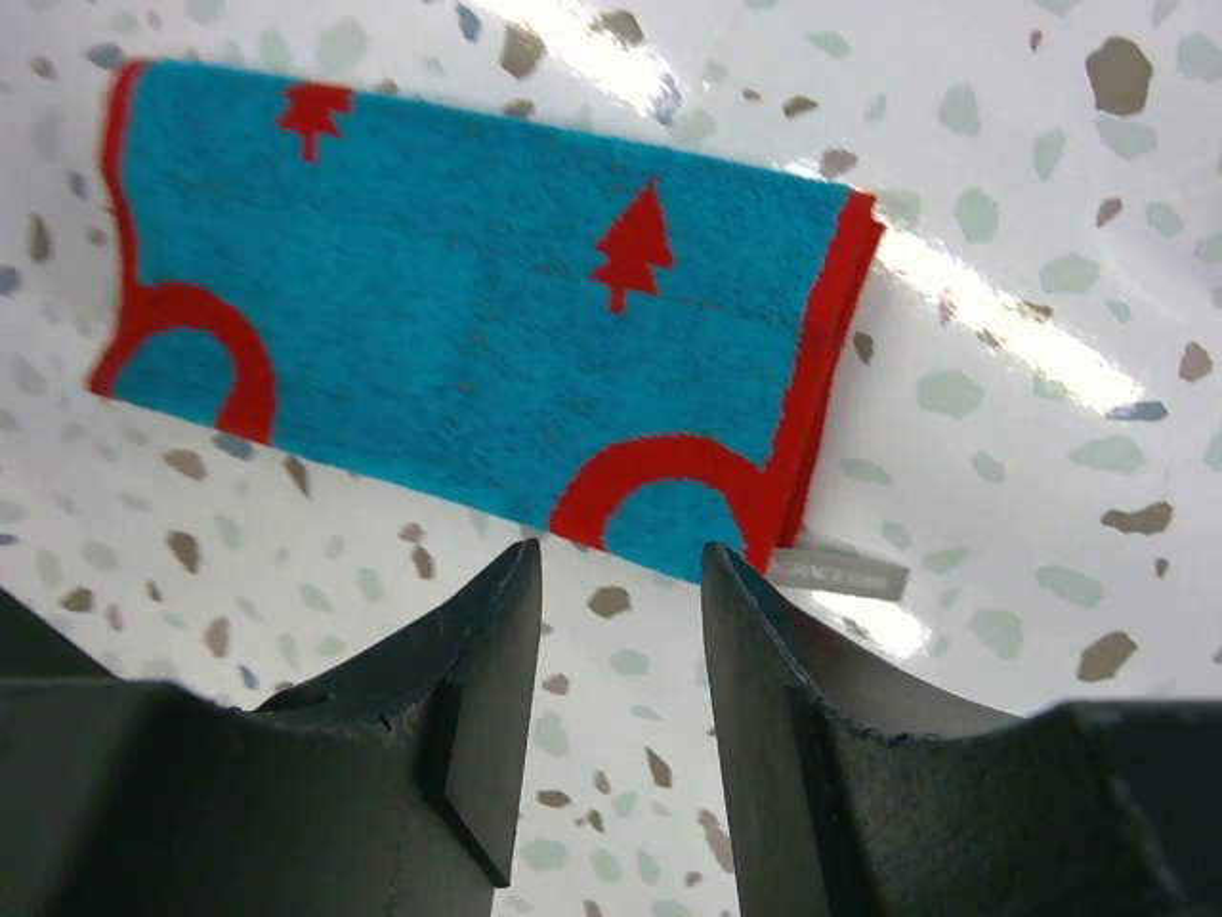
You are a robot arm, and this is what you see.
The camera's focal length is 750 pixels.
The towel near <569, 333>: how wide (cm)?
about 12.4 cm
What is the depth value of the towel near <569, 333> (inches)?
about 9.5 in
